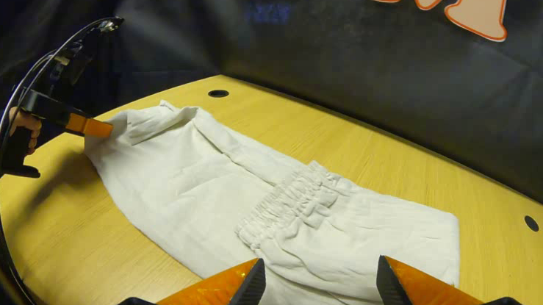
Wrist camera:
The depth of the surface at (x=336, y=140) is 47.5 centimetres.
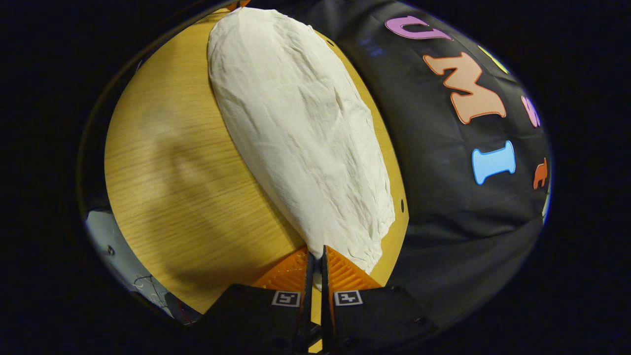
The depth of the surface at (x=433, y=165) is 55.0 centimetres.
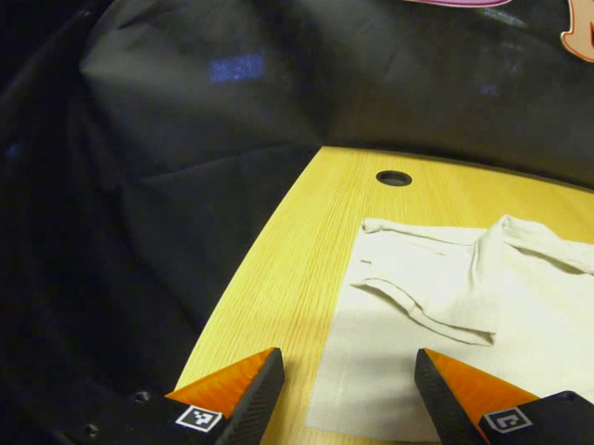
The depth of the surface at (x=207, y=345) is 15.5 centimetres.
